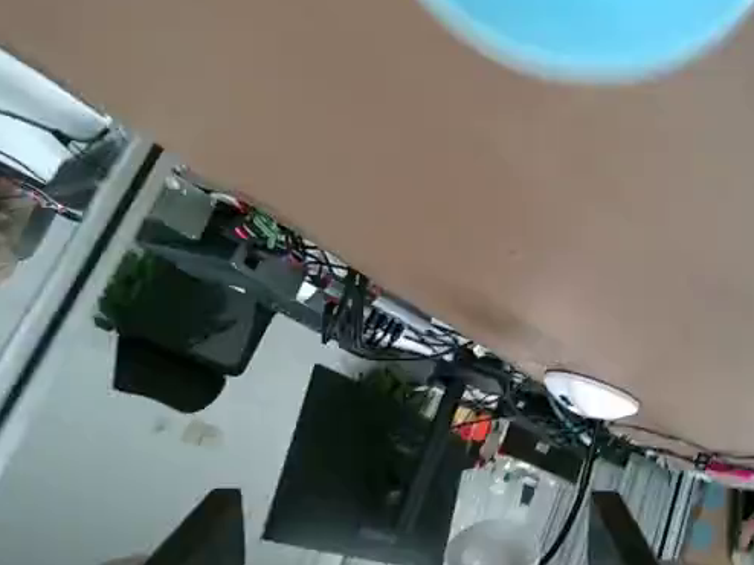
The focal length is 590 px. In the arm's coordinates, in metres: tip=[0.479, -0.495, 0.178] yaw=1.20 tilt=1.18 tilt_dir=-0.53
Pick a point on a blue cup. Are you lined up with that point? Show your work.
Blue cup: pixel (617, 8)
Spot straight below the gripper: (595, 52)
Offset right in the image ≈ 0.002 m
Offset up in the image ≈ 0.006 m
Image right, in the arm's axes = (cos(yaw), sin(yaw)) = (cos(1.20), sin(1.20)) = (0.362, 0.932)
Image up, in the arm's axes = (-sin(yaw), cos(yaw)) = (-0.932, 0.362)
Move = offset right × image right + offset up × image up = 0.002 × (0.362, 0.932) + 0.006 × (-0.932, 0.362) = (-0.005, 0.004) m
New position = tip + move = (0.479, -0.495) + (-0.005, 0.004) = (0.474, -0.491) m
Distance to move = √((-0.005)² + 0.004²) = 0.006 m
Lined up (within 0.02 m)? 0.006 < 0.02, so yes
